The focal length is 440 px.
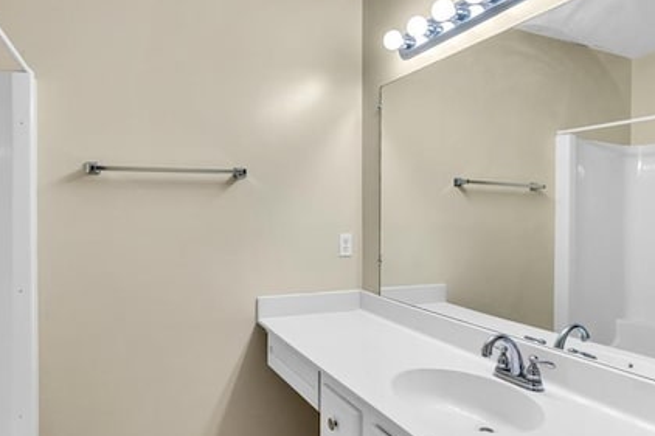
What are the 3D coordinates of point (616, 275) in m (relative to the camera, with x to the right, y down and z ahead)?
(0.75, 0.15, 1.21)

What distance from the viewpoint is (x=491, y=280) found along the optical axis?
157 centimetres

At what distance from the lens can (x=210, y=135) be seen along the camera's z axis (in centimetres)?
186

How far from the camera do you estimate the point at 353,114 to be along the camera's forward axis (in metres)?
2.19

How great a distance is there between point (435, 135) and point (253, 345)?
119 cm

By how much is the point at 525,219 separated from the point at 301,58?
1210 mm

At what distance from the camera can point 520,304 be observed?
4.79 feet

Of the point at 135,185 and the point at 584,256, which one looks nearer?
the point at 584,256

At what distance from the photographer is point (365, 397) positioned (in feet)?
3.78

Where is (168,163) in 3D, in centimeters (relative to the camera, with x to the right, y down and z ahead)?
(-66, -22, 179)

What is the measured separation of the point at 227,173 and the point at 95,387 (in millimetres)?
999

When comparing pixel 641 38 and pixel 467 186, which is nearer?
pixel 641 38

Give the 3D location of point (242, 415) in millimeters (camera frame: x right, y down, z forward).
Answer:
(-382, 879, 1962)

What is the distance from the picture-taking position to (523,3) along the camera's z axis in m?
1.44

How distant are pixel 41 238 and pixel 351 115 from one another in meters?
1.44

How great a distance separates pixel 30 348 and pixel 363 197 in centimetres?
150

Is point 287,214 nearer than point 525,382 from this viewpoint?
No

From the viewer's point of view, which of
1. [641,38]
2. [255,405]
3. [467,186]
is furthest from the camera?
[255,405]

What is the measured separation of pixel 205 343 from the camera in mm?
1875

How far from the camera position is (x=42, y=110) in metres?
1.59

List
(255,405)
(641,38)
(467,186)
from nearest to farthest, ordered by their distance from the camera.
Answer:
(641,38)
(467,186)
(255,405)

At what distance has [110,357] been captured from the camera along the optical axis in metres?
1.71

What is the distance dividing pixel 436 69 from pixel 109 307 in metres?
1.60
